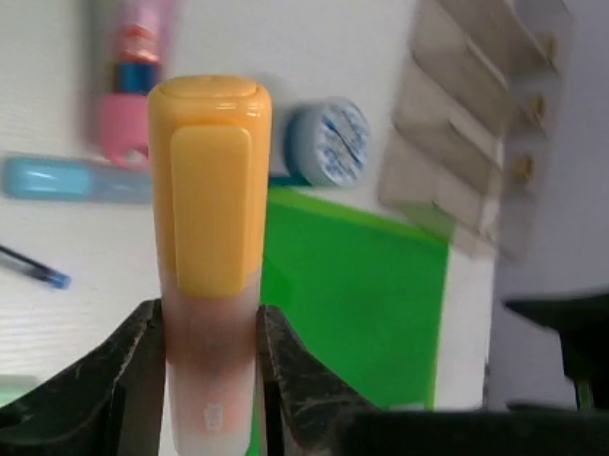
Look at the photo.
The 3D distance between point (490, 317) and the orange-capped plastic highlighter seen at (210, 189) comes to 0.75 meters.
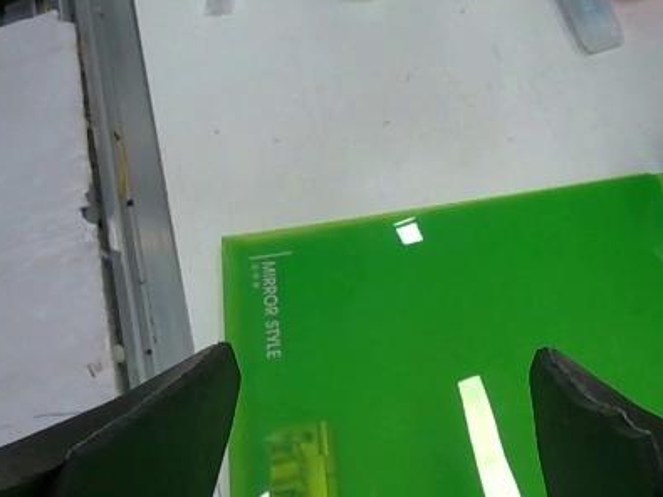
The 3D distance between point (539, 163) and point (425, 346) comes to 0.12 meters.
